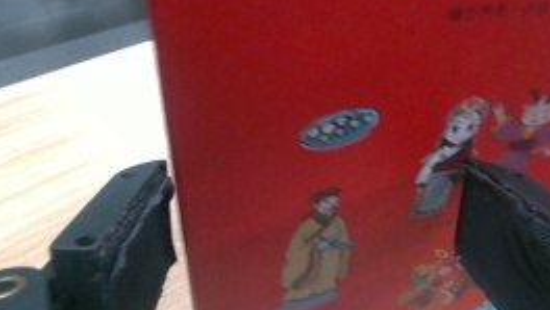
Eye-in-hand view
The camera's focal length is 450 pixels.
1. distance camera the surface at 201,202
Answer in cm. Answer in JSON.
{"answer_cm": 8.6}
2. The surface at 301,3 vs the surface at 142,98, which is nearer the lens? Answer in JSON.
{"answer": "surface at 301,3"}
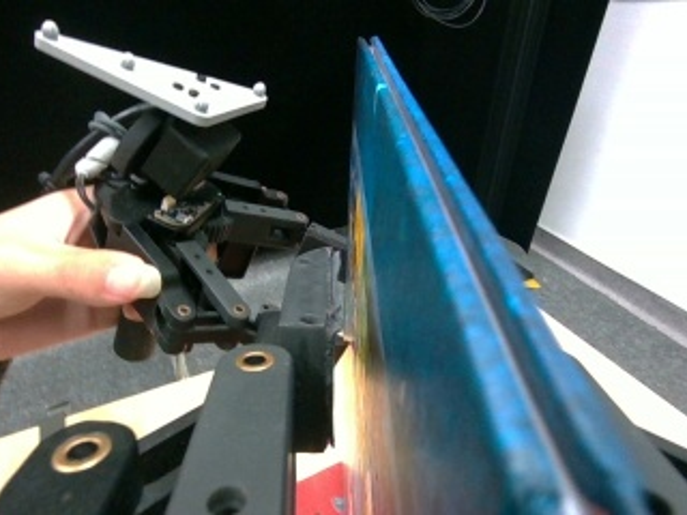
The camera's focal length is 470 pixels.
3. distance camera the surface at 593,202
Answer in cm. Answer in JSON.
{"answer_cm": 161.1}
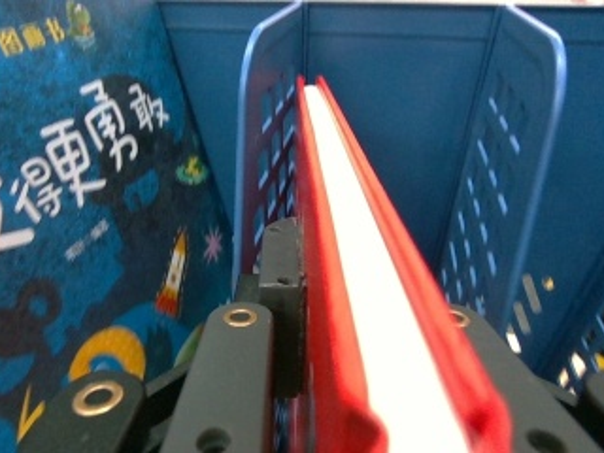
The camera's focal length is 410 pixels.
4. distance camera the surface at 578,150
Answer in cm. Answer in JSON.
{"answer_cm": 19.0}
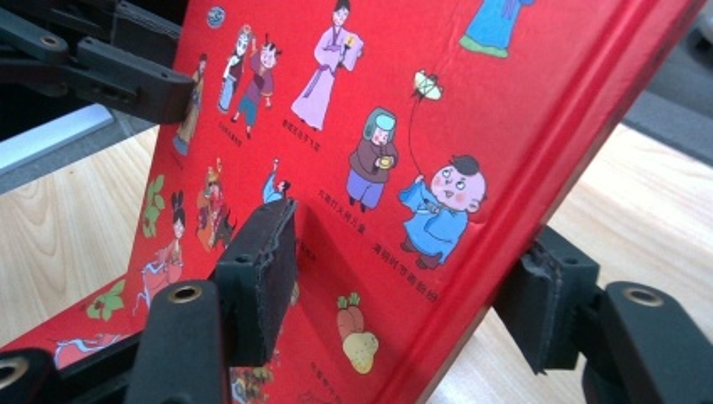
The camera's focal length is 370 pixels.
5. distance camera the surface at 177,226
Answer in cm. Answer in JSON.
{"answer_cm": 17.7}
